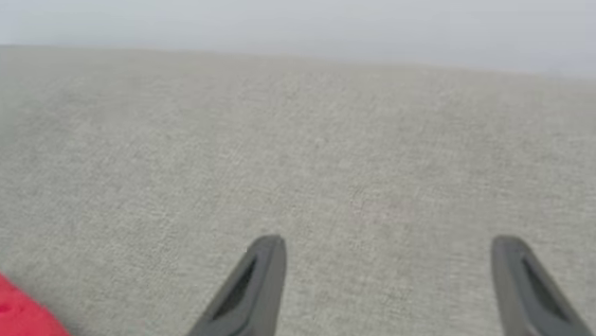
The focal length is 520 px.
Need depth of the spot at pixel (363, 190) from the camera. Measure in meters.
0.30 meters
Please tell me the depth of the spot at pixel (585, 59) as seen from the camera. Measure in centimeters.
52 centimeters
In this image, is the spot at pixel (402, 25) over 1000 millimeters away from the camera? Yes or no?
no
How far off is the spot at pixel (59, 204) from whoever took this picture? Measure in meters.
0.35 meters
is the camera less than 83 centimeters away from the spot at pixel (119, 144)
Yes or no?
yes
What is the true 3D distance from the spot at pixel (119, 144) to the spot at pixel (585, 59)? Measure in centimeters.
45 centimeters
